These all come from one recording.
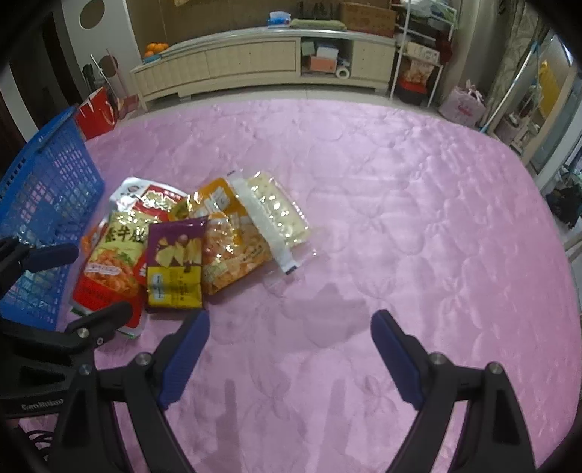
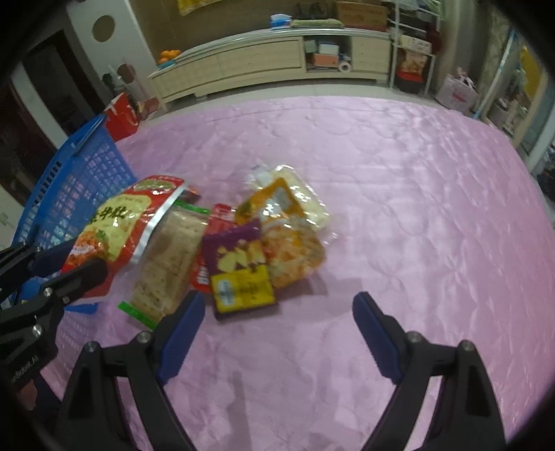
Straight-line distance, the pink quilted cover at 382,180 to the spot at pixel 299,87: one thousand three hundred two millimetres.
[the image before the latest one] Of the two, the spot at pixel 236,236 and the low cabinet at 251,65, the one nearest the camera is the spot at pixel 236,236.
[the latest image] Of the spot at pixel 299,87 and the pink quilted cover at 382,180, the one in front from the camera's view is the pink quilted cover at 382,180.
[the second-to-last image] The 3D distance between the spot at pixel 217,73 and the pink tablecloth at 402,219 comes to one thousand four hundred eighty-eight millimetres.
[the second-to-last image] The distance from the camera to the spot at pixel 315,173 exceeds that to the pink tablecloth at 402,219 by thirty-one millimetres.
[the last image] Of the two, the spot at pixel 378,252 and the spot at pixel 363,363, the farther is the spot at pixel 378,252.
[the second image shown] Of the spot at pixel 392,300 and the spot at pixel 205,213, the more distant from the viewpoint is the spot at pixel 205,213.
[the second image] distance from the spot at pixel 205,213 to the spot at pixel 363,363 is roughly two hundred millimetres
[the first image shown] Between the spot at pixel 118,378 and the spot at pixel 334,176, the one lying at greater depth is the spot at pixel 334,176.
